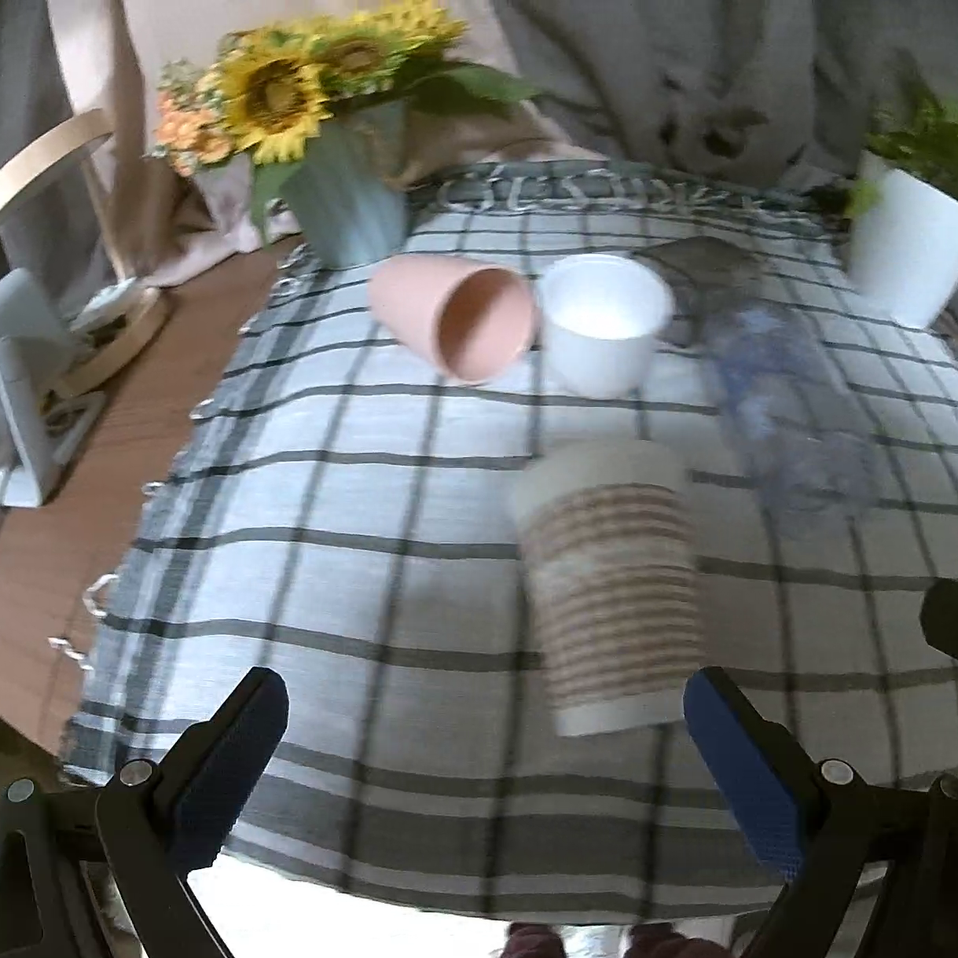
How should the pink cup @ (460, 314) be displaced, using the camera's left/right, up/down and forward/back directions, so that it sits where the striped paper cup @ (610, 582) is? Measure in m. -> Right by 0.055 m, then down by 0.150 m, then back by 0.127 m
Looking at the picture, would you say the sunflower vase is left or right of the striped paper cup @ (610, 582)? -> Left
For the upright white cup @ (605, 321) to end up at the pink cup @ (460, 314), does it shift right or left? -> Left
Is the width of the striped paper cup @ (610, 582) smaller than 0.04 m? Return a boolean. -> False
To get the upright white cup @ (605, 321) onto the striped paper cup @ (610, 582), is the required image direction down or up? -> Down
